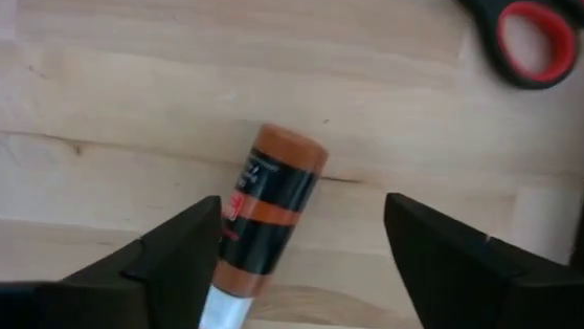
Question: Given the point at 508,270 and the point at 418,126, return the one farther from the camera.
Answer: point at 418,126

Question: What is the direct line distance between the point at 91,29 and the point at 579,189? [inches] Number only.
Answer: 10.5

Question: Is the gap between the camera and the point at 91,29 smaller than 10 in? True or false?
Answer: true

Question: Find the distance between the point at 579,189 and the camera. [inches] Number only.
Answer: 7.4

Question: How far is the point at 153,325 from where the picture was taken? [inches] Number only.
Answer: 2.4

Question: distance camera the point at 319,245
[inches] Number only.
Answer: 7.4

